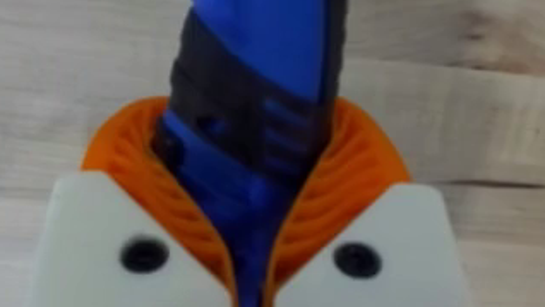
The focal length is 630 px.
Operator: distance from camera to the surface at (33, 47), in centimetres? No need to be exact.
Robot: That's 27 cm.
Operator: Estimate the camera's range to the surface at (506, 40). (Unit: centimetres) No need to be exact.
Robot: It's roughly 29 cm from the lens.
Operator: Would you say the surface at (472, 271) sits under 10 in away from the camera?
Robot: nope
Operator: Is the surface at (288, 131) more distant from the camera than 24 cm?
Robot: nope
